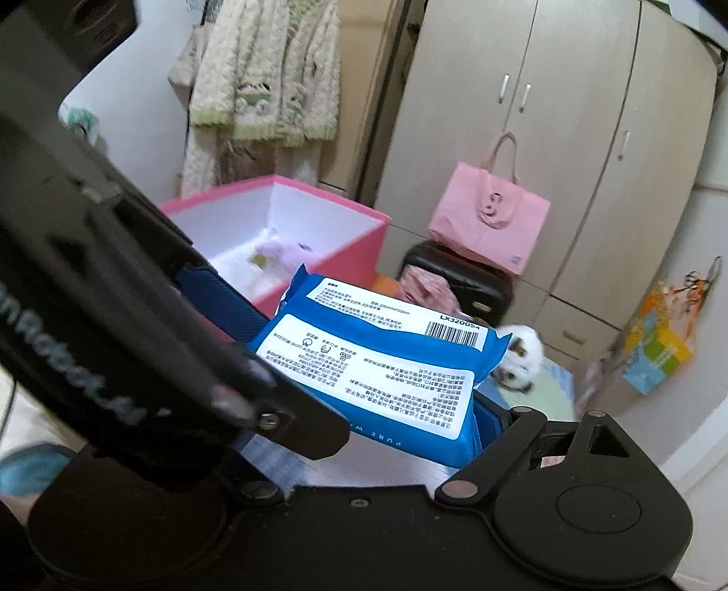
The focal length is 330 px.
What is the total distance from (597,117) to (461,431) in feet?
3.737

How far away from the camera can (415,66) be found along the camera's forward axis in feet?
2.910

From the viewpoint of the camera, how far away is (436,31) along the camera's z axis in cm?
79.3

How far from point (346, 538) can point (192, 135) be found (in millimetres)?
1132

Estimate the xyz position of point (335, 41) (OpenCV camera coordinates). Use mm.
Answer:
(-81, -972, 911)

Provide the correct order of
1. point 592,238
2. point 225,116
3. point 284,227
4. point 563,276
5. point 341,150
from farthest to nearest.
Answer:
point 341,150 → point 563,276 → point 592,238 → point 225,116 → point 284,227

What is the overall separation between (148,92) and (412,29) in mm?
1146

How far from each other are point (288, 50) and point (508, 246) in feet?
3.108

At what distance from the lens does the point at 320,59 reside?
93.4 cm

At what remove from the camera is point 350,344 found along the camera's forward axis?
0.141 metres

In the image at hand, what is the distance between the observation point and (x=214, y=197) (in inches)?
15.49

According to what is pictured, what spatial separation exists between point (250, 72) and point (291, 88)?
0.182 metres

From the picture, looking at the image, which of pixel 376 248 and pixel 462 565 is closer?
pixel 462 565

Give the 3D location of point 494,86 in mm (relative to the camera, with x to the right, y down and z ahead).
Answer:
(426, -716, 819)

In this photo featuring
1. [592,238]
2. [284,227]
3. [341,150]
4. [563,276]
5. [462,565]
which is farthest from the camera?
[341,150]

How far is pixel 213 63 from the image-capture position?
0.706 meters

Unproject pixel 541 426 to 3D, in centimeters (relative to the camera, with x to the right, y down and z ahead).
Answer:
(5.1, 3.1, 8.1)

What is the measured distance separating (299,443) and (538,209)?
1020 mm

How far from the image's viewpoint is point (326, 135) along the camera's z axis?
110.7cm

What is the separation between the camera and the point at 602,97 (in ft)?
2.220

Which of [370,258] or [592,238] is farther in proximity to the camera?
[592,238]

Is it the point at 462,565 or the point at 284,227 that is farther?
the point at 284,227

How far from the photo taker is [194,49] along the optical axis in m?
0.972
